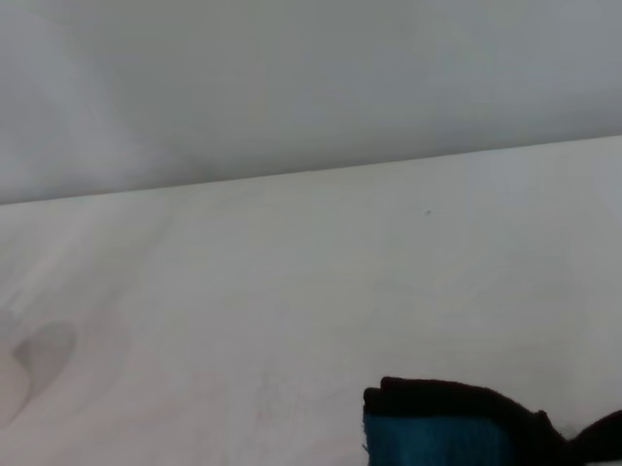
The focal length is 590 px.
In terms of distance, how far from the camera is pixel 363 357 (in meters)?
0.33

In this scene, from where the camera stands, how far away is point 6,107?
500mm

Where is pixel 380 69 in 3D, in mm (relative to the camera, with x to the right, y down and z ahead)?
(44, -115, 410)

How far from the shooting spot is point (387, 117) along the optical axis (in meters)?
0.44

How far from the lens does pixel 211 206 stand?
480mm

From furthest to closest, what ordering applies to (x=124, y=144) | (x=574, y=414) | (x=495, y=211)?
(x=124, y=144)
(x=495, y=211)
(x=574, y=414)

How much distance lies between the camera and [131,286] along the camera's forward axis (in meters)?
0.44

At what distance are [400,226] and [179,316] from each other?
0.16m

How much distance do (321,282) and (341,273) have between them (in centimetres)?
1.4

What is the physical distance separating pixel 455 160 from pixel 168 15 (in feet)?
0.73

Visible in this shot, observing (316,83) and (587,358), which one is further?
(316,83)

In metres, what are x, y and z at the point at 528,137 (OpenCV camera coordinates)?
(0.153, -0.070, 0.430)

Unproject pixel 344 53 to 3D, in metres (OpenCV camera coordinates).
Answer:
(0.018, -0.124, 0.405)

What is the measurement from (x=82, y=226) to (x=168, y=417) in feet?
0.83

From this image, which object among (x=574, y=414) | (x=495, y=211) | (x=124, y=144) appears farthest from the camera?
(x=124, y=144)

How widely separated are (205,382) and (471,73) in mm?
265

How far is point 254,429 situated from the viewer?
31.7cm

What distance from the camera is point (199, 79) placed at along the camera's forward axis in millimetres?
448

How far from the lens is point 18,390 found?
15.33 inches

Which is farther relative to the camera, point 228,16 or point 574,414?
point 228,16

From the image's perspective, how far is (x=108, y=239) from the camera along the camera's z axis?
19.75 inches

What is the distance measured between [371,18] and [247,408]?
0.25 meters
